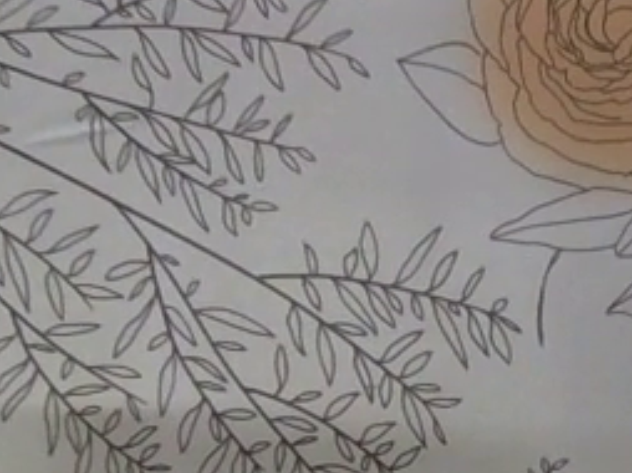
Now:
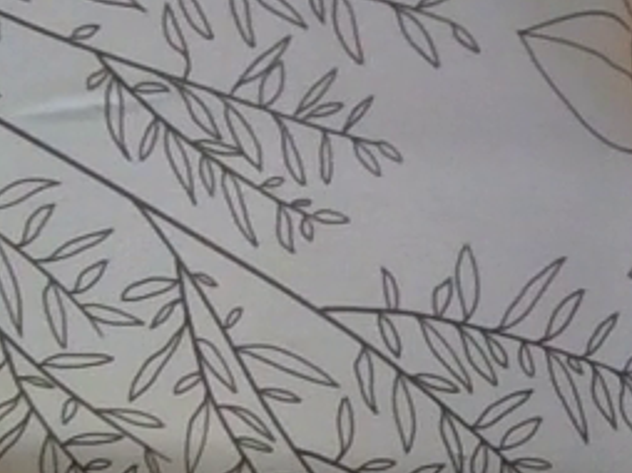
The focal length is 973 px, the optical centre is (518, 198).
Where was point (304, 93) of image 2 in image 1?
[240, 114]
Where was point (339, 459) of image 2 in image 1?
[278, 393]
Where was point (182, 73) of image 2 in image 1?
[148, 104]
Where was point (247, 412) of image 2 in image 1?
[205, 361]
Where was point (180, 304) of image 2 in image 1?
[151, 280]
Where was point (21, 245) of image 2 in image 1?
[27, 242]
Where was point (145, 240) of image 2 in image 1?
[123, 232]
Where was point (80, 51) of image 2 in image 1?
[70, 92]
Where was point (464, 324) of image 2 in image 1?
[368, 282]
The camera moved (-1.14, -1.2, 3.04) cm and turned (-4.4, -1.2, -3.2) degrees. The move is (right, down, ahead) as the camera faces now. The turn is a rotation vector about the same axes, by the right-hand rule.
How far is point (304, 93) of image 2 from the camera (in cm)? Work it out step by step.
Match in image 1: (240, 114)
Lens distortion: small
Without the rotation = (240, 114) rotated by (4.4, 1.2, 3.2) degrees = (266, 24)
Disparity in y = 24 - 93 = -69 px
Pixels from centre = 24 - 198 = -174 px
Depth = (focal length * move down - pixels from centre * move ahead) / disparity = (973 * (-1.2) - (-174) * 3.04) / (-69) = (-1167.6 - (-528.96)) / (-69) = -638.64 / (-69) = 9.3 cm
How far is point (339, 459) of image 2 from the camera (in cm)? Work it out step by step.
Match in image 1: (278, 393)
Lens distortion: small
Without the rotation = (278, 393) rotated by (4.4, 1.2, 3.2) degrees = (294, 303)
Disparity in y = 303 - 459 = -156 px
Pixels from centre = 303 - 198 = 105 px
Depth = (focal length * move down - pixels from centre * move ahead) / disparity = (973 * (-1.2) - 105 * 3.04) / (-156) = (-1167.6 - 319.2) / (-156) = -1486.8 / (-156) = 9.5 cm
